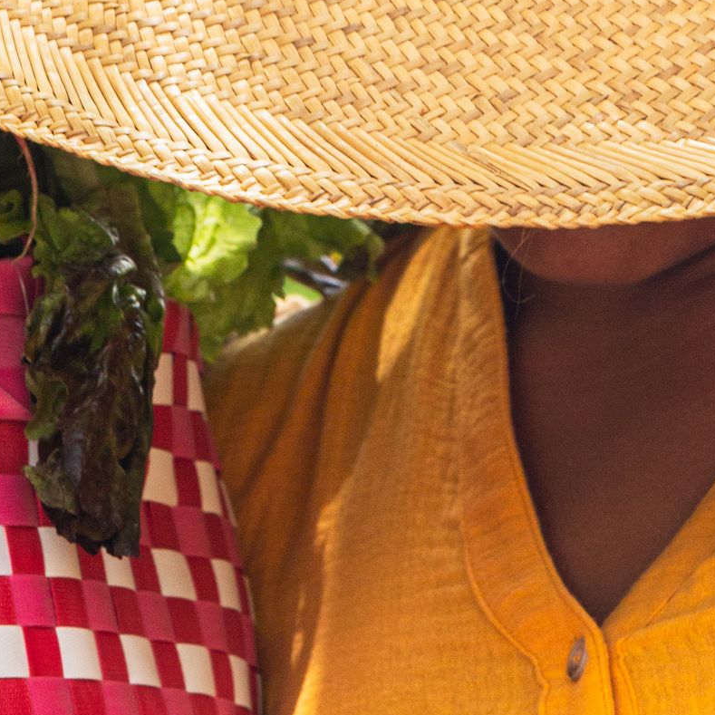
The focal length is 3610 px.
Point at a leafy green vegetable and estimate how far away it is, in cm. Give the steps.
Pixel: (91, 377)
Endpoints: (86, 211), (97, 548)
Size in pixels = √((97 − 86)² + (548 − 211)²) = 337 px
True size ≈ 9.9 cm
Distance = focal length × true size / size in pixels = 3610 × 9.9 / 337 = 106.1 cm
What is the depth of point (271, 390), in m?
1.31
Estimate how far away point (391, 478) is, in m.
1.21
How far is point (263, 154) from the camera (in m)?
0.99
